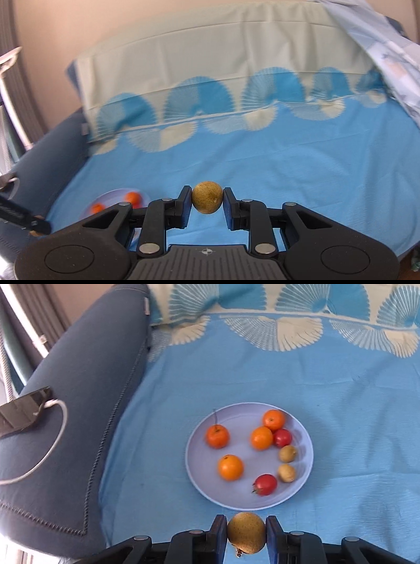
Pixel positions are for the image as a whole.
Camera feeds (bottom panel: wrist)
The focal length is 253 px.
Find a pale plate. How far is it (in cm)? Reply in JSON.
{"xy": [200, 478], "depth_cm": 36.4}
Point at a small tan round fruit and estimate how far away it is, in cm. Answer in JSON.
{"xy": [246, 536], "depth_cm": 12.7}
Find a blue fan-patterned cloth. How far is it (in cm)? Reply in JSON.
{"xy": [373, 424], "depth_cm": 41.3}
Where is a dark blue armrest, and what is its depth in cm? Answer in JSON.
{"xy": [72, 409], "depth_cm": 31.1}
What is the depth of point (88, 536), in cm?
29.3
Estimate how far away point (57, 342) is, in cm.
37.6
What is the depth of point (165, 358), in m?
0.510
